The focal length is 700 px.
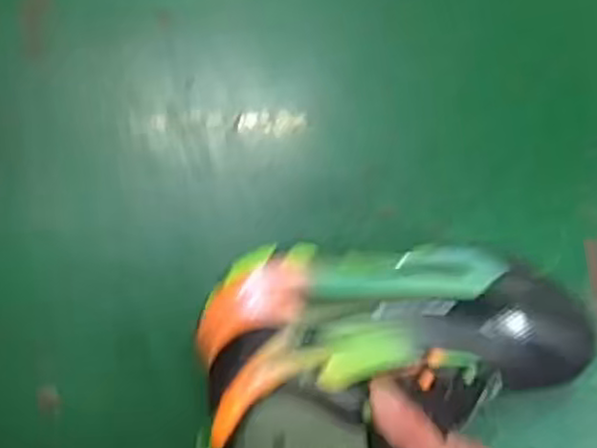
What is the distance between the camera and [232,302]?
0.46m

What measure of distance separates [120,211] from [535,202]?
31.5 centimetres

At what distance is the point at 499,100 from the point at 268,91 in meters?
0.18

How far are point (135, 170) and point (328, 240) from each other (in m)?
0.16

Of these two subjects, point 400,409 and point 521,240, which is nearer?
point 400,409

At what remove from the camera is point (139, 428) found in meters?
0.52

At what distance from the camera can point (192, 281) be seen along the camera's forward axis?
1.774 feet

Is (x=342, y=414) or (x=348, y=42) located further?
(x=348, y=42)

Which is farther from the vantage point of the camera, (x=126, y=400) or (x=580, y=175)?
(x=580, y=175)

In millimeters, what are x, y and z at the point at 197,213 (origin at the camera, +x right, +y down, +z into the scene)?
(-79, -8, 541)

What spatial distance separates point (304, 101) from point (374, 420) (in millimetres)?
252

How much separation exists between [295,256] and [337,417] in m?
0.10

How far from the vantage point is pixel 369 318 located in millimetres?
449

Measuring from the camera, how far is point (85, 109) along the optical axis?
0.53m

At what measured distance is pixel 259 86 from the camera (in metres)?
0.56

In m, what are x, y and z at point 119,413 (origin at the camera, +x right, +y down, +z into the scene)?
(-0.134, 0.141, 0.520)

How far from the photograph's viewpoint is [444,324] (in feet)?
1.50

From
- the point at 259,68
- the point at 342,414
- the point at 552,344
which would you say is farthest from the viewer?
the point at 259,68

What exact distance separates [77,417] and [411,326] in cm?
25.1

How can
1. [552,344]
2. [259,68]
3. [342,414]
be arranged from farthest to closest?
[259,68]
[552,344]
[342,414]

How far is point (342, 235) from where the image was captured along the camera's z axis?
557 mm

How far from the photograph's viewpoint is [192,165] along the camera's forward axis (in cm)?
54.1

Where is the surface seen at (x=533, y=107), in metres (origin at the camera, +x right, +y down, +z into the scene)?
(0.176, -0.092, 0.585)
